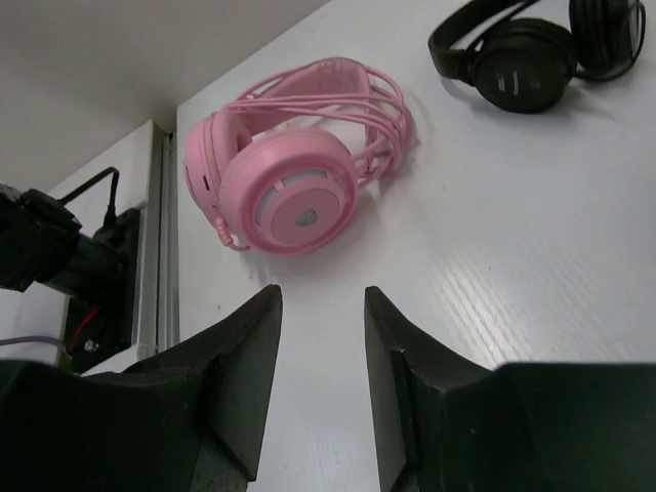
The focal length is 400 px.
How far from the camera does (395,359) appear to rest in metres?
0.080

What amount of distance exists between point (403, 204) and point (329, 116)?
0.303 feet

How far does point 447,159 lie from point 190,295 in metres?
0.262

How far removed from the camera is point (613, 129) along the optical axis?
26.9 cm

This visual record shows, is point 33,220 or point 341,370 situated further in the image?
point 33,220

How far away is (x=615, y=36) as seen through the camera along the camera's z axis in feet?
0.854

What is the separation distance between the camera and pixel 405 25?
1.472 feet

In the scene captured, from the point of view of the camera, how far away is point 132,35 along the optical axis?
0.536 metres

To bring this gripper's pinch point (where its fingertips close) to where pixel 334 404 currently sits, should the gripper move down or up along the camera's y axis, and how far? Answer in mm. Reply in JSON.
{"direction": "down", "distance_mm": 86}

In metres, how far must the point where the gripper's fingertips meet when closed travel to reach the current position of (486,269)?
0.151

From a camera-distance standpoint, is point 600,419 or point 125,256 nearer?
point 600,419

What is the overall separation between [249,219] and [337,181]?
0.223ft

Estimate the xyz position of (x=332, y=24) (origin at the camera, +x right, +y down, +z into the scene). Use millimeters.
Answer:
(-6, -289, 528)

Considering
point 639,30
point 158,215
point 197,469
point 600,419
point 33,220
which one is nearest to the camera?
point 600,419

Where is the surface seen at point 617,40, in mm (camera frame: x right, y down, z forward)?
(184, -133, 261)

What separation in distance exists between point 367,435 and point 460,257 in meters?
0.128

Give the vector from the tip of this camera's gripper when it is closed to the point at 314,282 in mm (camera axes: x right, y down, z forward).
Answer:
(-12, 12, 171)

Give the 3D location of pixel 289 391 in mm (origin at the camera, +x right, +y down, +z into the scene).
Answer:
(-33, 103, 281)

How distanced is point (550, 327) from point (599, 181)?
4.07 inches

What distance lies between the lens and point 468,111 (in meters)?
0.338

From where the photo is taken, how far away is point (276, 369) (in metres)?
0.294

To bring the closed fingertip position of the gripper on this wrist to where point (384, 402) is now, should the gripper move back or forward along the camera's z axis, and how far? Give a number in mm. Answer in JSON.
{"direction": "back", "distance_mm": 67}

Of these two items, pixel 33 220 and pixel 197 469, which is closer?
pixel 197 469

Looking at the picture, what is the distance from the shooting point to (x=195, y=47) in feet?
1.863

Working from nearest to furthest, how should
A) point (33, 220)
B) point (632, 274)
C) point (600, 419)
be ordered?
point (600, 419), point (632, 274), point (33, 220)

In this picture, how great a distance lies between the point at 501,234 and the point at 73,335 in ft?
1.412

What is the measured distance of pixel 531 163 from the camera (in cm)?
28.5
